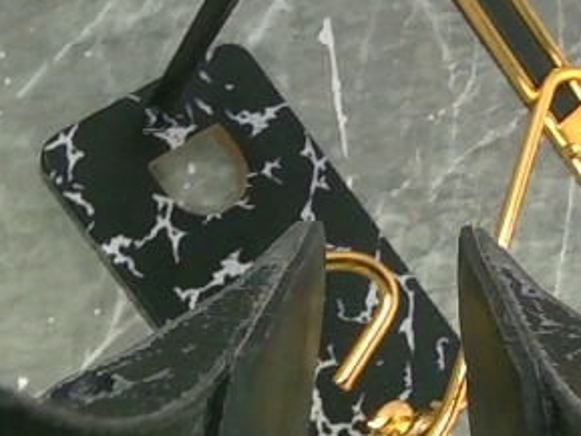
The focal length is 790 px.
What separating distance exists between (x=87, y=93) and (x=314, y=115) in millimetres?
139

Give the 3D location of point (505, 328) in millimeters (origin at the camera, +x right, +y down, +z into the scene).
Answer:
(27, 14, 98)

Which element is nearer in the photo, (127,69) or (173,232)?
(173,232)

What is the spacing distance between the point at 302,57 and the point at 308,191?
0.10 metres

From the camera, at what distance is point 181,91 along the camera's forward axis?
0.43 m

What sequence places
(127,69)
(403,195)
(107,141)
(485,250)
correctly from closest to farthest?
(485,250)
(107,141)
(127,69)
(403,195)

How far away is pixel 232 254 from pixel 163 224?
0.133 feet

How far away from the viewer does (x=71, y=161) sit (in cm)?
43.2

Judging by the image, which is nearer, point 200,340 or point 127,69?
point 200,340

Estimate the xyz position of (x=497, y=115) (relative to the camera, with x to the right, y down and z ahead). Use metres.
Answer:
(0.152, -0.075, 0.560)

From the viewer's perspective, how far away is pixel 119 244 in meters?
0.43

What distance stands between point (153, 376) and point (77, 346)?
1.168ft

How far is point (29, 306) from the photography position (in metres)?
0.43

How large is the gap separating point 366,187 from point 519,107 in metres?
0.15

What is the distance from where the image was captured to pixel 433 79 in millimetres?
549

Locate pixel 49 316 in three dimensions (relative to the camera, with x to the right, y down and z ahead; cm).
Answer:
(-12.2, 4.9, 43.0)

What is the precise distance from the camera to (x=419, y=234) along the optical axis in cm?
51.4

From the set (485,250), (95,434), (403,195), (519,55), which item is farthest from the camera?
(403,195)

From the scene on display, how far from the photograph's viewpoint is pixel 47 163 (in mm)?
428

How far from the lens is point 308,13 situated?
0.53 m

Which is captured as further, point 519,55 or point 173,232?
point 173,232

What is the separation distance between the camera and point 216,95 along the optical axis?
468 millimetres

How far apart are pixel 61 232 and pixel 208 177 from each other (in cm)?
8.2
